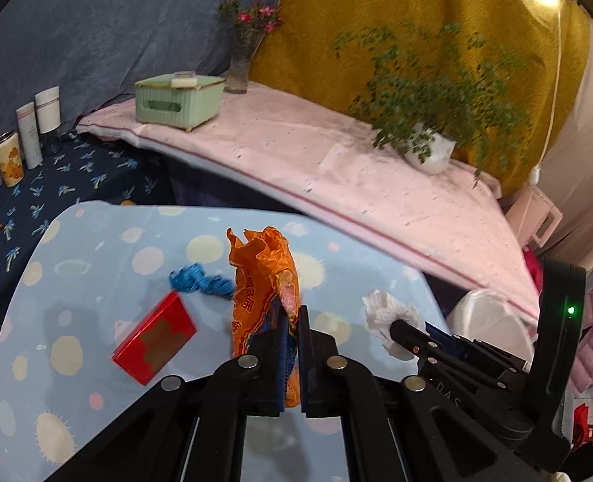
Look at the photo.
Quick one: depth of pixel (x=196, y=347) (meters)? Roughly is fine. The depth is 0.23 m.
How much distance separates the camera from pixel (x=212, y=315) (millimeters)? Close to 264 mm.
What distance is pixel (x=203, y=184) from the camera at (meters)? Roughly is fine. That's 0.63 m.
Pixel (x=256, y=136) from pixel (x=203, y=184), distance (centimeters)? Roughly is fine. Around 20 cm, point to point.
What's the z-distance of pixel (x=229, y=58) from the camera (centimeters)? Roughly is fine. About 85 cm from the camera.
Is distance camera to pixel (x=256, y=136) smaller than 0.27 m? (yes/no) no
